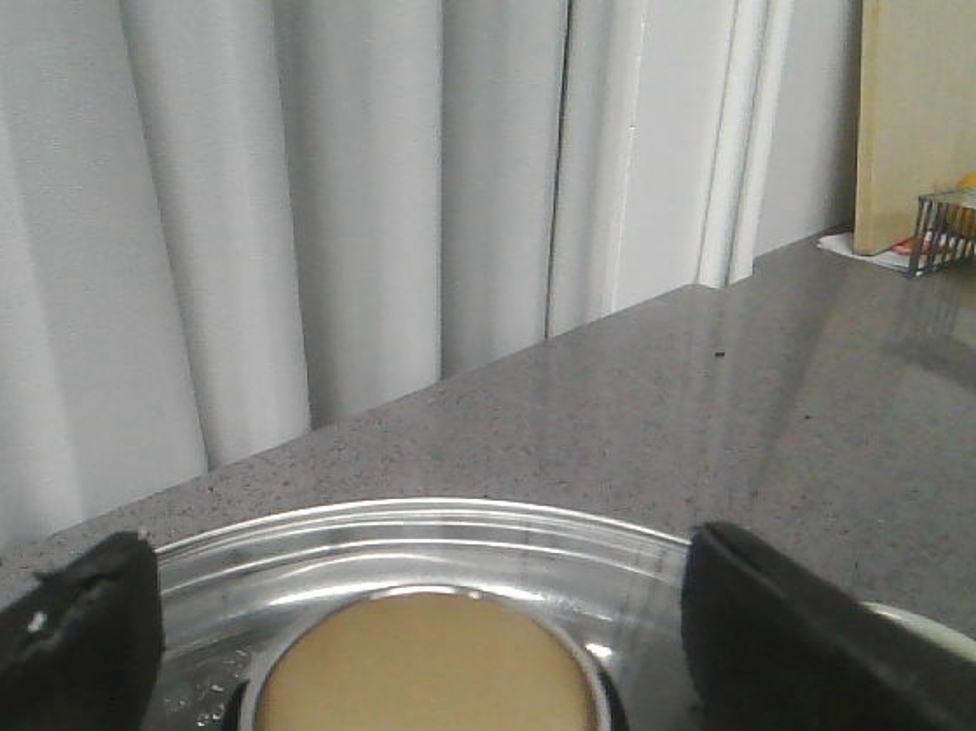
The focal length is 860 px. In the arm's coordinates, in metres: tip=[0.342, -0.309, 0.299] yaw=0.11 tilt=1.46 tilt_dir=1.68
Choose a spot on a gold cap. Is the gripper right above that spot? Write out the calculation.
Gold cap: at (423, 714)
Where the gripper would land: (415, 628)
Offset right in the image ≈ 0.000 m
Offset up in the image ≈ -0.024 m
Image right, in the arm's axes = (cos(yaw), sin(yaw)) = (cos(0.11), sin(0.11)) = (0.994, 0.110)
Image up, in the arm's axes = (-sin(yaw), cos(yaw)) = (-0.110, 0.994)
Move = offset right × image right + offset up × image up = 0.000 × (0.994, 0.110) + (-0.024) × (-0.110, 0.994) = (0.003, -0.024) m
Target = tip + move = (0.342, -0.309) + (0.003, -0.024) = (0.345, -0.333) m
Length of the move = √(0.003² + (-0.024)²) = 0.024 m
Lined up (within 0.02 m)? 0.024 ≥ 0.02, so no
